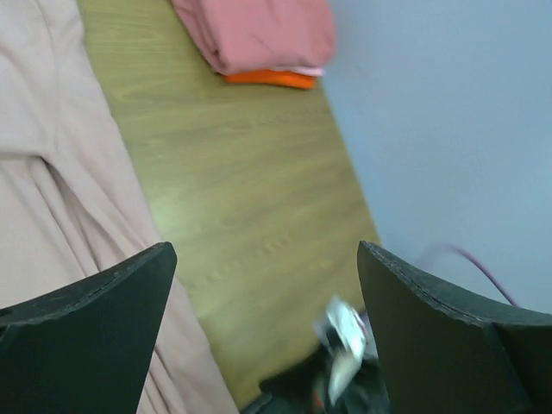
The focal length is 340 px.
Q: Need the left-right offset of the cloth seen at <240, 34> wrt the fingertips. [mm] Roughly is fine. Answer in a sentence.
A: That's 49 mm to the left.
Q: How far does the hand have to reach forward to get level with the cloth seen at <240, 34>? [mm] Roughly is fine. Tell me briefly.
A: Something like 435 mm.
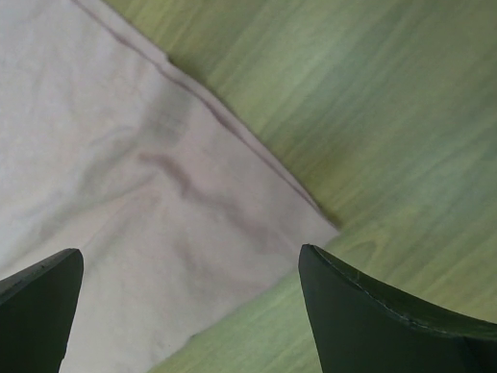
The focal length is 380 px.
Q: Need the left-right offset of the cloth seen at <50, 133> wrt the fingertips. [mm] Roughly is fine. Answer in a sentence.
A: That's 101 mm to the left.
Q: How far does the hand have to reach forward to get level with the cloth seen at <50, 133>? [mm] Roughly is fine. Tell me briefly.
A: Something like 130 mm.
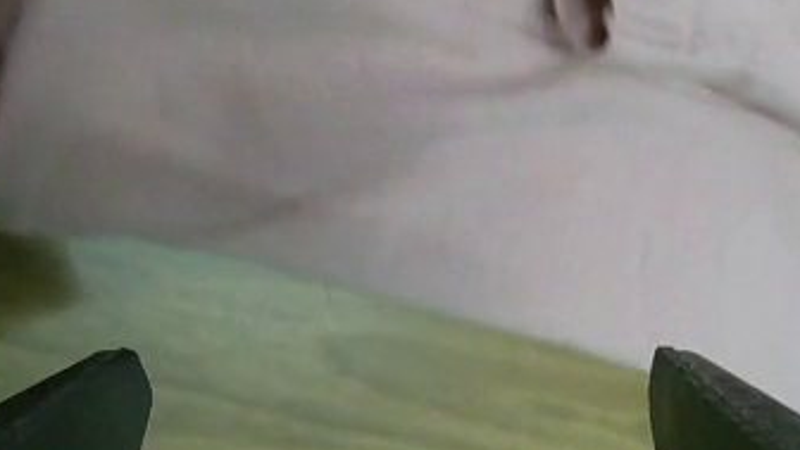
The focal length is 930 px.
Q: Need the left-right offset of the cloth seen at <736, 22> wrt the fingertips. [mm] Roughly is fine. Answer in a sentence.
A: That's 79 mm to the right.
Q: How far does the hand have to reach forward to get level with the cloth seen at <736, 22>? [mm] Roughly is fine. Tell me briefly.
A: Something like 105 mm.
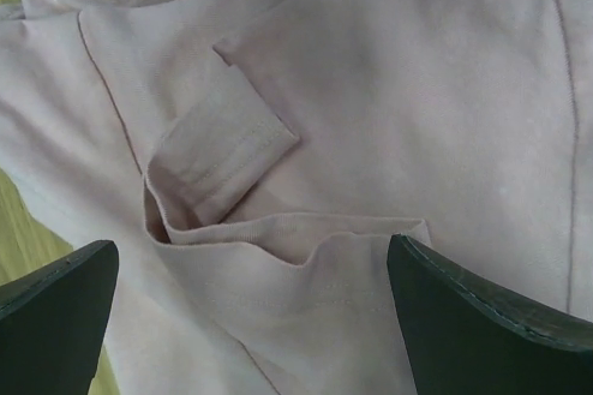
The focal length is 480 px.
Q: Need the left-right offset of the cloth seen at <415, 42> wrt the fingertips. [mm] Roughly is fine. Answer in a sentence.
A: That's 56 mm to the right.
Q: How far does the hand have to reach forward to get level with the cloth seen at <415, 42>? [mm] Roughly is fine. Tell me briefly.
A: Something like 60 mm.
